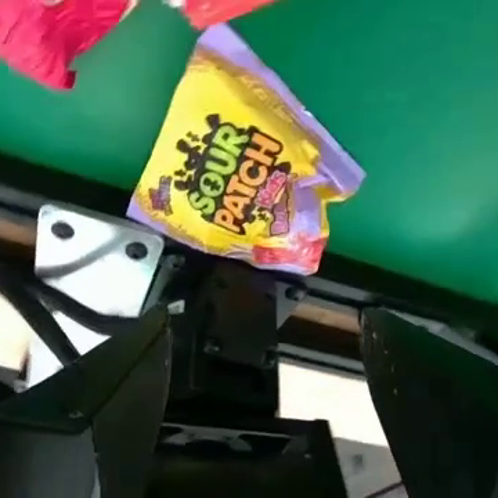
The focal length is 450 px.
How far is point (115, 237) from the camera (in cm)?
17.9
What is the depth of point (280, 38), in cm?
14.1
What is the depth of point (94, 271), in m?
0.193
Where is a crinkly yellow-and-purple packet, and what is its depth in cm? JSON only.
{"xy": [249, 166], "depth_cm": 15.0}
